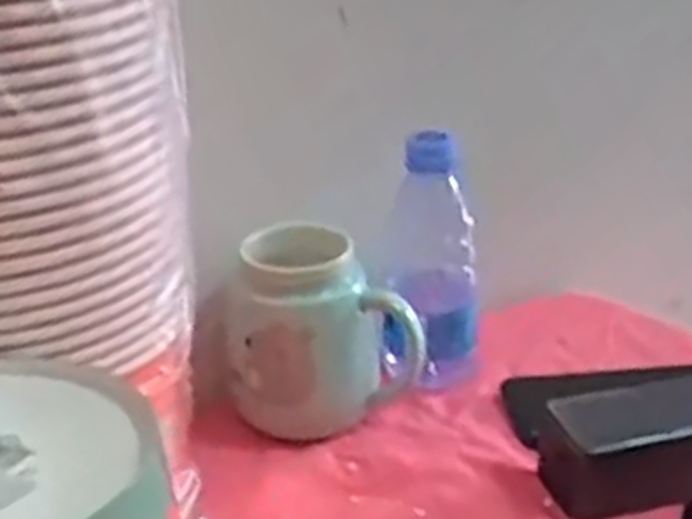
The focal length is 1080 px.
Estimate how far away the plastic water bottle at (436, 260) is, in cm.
68.8
